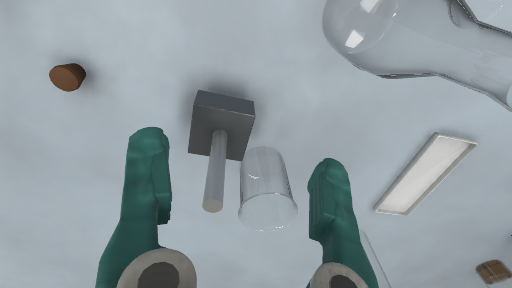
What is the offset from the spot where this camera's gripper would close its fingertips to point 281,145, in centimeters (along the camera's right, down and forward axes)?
(5.7, -0.5, 35.3)

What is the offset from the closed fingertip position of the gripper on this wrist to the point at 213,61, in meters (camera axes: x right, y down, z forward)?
(-0.060, -0.137, 0.248)

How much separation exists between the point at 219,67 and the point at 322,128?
222 mm

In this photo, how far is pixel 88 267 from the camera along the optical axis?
696 mm

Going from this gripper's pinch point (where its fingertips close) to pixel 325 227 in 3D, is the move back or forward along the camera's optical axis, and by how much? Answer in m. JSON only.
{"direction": "back", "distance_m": 0.027}

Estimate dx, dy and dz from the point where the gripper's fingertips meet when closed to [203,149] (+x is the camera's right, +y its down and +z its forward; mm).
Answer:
(-77, 0, 254)

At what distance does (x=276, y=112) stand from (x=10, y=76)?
422 mm

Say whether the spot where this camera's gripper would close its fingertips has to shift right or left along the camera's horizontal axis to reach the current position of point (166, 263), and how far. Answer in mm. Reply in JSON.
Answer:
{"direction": "left", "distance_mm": 17}

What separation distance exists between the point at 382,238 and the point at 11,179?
3.027 ft

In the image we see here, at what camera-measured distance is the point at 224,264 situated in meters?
0.734

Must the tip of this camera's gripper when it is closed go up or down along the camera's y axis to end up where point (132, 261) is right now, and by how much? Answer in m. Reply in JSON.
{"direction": "down", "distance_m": 0.021}

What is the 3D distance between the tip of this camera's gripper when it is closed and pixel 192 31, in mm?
292

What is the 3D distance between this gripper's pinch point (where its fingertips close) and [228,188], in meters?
0.430

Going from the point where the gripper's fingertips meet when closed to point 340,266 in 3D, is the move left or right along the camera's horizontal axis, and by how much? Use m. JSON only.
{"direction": "right", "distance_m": 0.032}

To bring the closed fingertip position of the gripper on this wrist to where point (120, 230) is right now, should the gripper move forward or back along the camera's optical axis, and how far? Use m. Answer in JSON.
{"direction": "back", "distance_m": 0.056}

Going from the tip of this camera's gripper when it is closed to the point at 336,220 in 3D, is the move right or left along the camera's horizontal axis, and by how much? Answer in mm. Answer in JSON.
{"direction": "right", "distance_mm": 37}

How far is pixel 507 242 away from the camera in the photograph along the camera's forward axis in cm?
76.3

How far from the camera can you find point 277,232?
0.651m

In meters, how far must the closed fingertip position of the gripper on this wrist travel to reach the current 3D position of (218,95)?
0.265

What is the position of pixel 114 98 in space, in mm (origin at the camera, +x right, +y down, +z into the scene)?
(-236, -76, 396)
